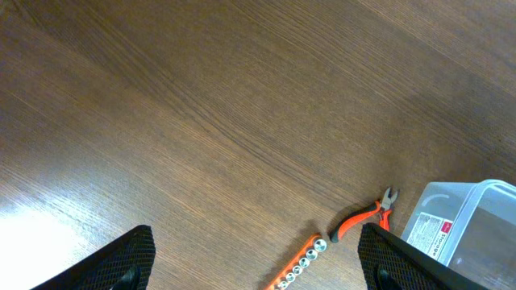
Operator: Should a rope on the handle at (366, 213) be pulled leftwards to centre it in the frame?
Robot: yes
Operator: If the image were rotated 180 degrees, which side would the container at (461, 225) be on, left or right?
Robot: left
